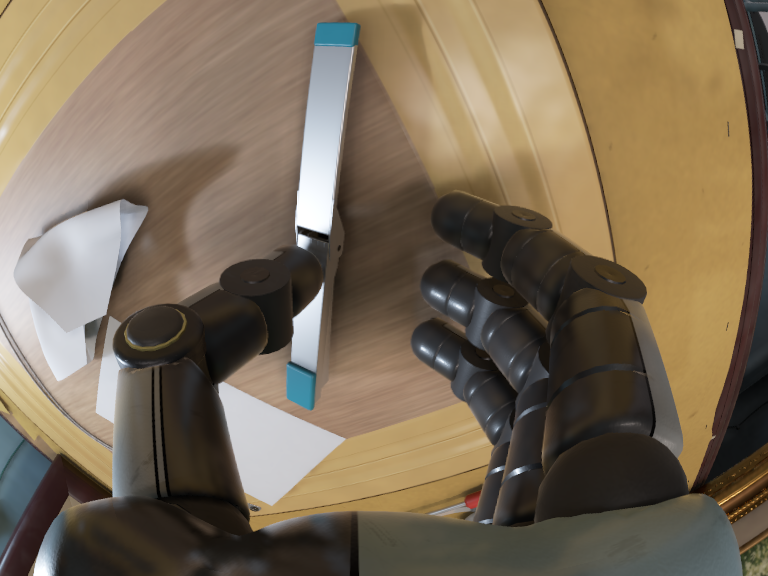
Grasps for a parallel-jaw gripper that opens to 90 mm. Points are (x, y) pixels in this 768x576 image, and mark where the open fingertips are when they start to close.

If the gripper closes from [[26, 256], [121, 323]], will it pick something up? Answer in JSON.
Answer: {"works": true}

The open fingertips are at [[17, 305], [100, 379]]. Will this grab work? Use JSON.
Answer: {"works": false, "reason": "off_balance"}

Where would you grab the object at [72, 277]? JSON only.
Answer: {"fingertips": [[28, 235], [130, 318]]}

